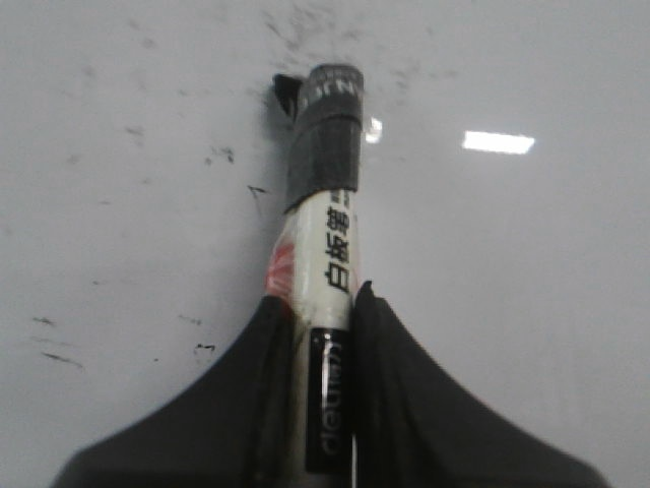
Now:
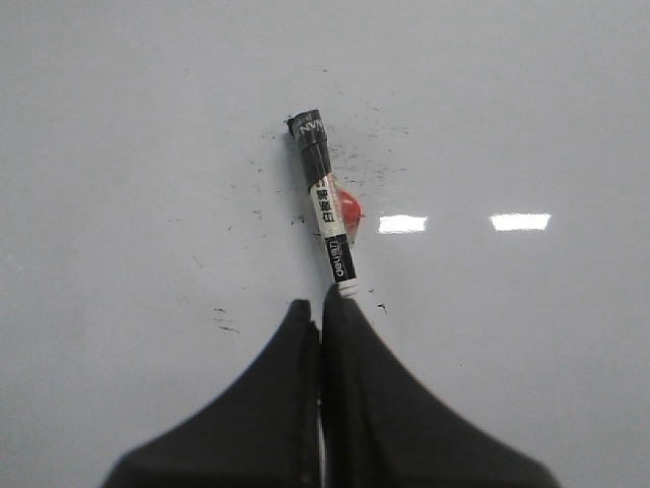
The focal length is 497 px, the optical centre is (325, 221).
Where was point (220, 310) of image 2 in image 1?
[41, 324]
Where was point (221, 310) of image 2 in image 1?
[44, 324]
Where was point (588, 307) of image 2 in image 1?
out of view
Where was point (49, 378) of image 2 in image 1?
out of view
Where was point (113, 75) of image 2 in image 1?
out of view
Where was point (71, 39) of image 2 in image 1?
out of view
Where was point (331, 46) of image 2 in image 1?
out of view
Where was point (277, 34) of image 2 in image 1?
out of view
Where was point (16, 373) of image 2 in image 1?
out of view
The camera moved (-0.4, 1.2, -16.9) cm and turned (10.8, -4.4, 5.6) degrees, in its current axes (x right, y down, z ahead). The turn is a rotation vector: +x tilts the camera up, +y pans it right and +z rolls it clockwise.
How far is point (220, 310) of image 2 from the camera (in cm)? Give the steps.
Same point in image 1: (41, 324)
Lens distortion: small
Without the rotation = (41, 324) rotated by (-10.8, 4.4, -5.6) degrees = (90, 447)
Shift in y = 447 - 310 = 137 px
Pixels from centre = 447 - 221 = 226 px
Depth = (focal length * move down - pixels from centre * move ahead) / shift = (497 * 1.2 - 226 * (-16.9)) / 137 = (596.4 - (-3819.4)) / 137 = 4415.8 / 137 = 32.2 cm
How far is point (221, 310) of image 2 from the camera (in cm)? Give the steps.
Same point in image 1: (44, 324)
Lens distortion: small
Without the rotation = (44, 324) rotated by (-10.8, 4.4, -5.6) degrees = (93, 447)
Shift in y = 447 - 310 = 137 px
Pixels from centre = 447 - 221 = 226 px
Depth = (focal length * move down - pixels from centre * move ahead) / shift = (497 * 1.2 - 226 * (-16.9)) / 137 = (596.4 - (-3819.4)) / 137 = 4415.8 / 137 = 32.2 cm
